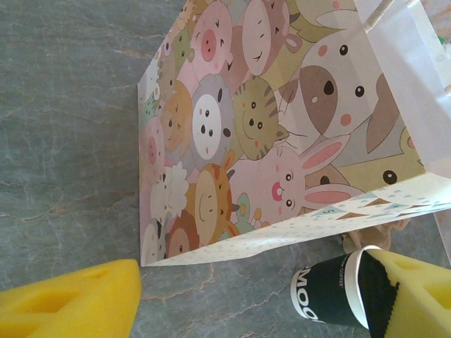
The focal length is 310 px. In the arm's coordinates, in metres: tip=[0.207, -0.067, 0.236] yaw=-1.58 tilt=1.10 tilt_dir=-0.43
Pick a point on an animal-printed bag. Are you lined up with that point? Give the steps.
Animal-printed bag: at (285, 116)
Where the gripper would land if lowered vertically: (81, 297)
Error right in the image ≈ 0.037 m
Error up in the image ≈ 0.080 m
Image right, in the arm's axes = (cos(yaw), sin(yaw)) = (cos(-1.58), sin(-1.58)) = (-0.009, -1.000)
Image up, in the arm's axes = (-sin(yaw), cos(yaw)) = (1.000, -0.009)
Move = error right × image right + error up × image up = 0.037 × (-0.009, -1.000) + 0.080 × (1.000, -0.009) = (0.080, -0.038) m
New position = tip + move = (0.207, -0.067) + (0.080, -0.038) = (0.287, -0.105) m
Distance to move = √(0.080² + (-0.038)²) = 0.089 m
Lined up (within 0.02 m)? 0.089 ≥ 0.02, so no
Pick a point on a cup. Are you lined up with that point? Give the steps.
Cup: at (324, 291)
Where the gripper would land if lowered vertically: (81, 297)
Error right in the image ≈ 0.235 m
Error up in the image ≈ 0.011 m
Image right, in the arm's axes = (cos(yaw), sin(yaw)) = (cos(-1.58), sin(-1.58)) = (-0.009, -1.000)
Image up, in the arm's axes = (-sin(yaw), cos(yaw)) = (1.000, -0.009)
Move = error right × image right + error up × image up = 0.235 × (-0.009, -1.000) + 0.011 × (1.000, -0.009) = (0.009, -0.235) m
New position = tip + move = (0.207, -0.067) + (0.009, -0.235) = (0.216, -0.302) m
Distance to move = √(0.009² + (-0.235)²) = 0.235 m
Lined up (within 0.02 m)? 0.235 ≥ 0.02, so no
